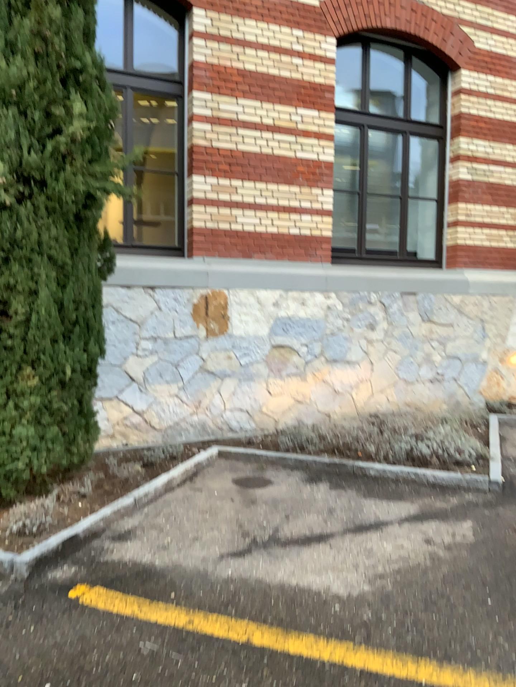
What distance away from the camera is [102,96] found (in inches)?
141

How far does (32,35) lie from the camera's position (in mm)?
3184

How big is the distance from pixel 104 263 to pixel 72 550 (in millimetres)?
1856

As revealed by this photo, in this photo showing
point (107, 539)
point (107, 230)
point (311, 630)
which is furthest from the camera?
point (107, 230)

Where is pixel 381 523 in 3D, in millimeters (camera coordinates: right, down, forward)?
(809, 1217, 3717)

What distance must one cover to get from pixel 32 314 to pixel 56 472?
3.73ft

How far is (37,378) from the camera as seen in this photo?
3.42 metres

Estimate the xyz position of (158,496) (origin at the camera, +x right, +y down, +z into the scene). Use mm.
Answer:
(-707, 1155, 4117)

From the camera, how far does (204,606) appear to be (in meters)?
2.74

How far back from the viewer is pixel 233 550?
333 centimetres

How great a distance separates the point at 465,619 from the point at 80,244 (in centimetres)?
290

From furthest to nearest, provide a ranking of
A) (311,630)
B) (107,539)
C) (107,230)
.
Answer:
(107,230)
(107,539)
(311,630)

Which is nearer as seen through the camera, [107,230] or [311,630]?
[311,630]

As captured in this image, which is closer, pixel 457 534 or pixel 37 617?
pixel 37 617

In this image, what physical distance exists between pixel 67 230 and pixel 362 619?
8.65 feet

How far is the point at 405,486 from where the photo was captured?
4.37 m

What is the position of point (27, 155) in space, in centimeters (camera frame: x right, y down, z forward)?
(-130, -102, 324)

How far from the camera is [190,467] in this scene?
4711 mm

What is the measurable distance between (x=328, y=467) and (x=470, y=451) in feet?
3.88

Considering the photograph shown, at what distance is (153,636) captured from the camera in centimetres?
248

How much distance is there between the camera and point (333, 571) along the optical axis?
308 centimetres

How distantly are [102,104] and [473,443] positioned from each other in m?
3.83
